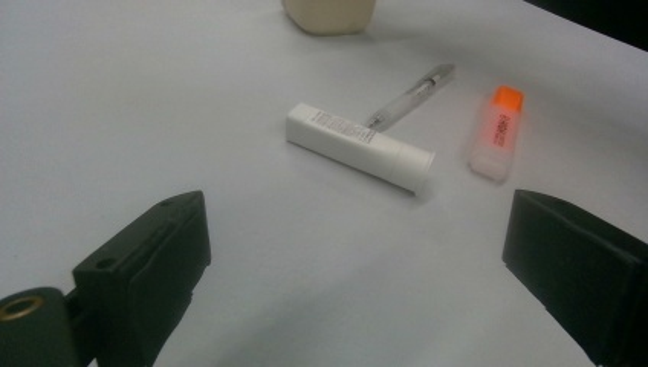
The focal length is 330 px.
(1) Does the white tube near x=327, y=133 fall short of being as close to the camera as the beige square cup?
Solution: no
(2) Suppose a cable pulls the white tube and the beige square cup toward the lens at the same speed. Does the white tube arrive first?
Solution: yes
